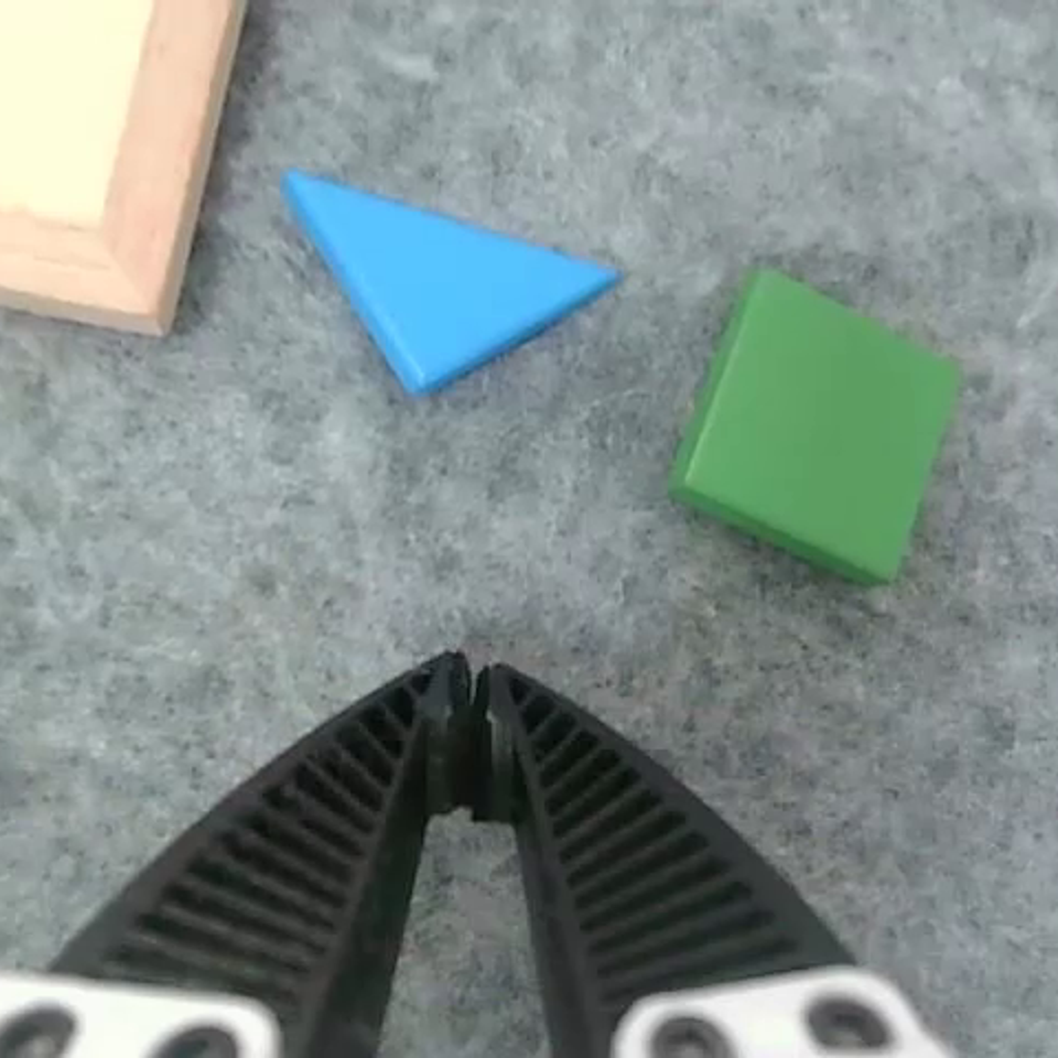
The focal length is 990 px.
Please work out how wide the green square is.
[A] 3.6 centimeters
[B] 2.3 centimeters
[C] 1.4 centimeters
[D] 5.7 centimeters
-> A
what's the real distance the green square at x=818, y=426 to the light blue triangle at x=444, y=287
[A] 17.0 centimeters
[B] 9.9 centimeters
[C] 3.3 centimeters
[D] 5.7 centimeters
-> D
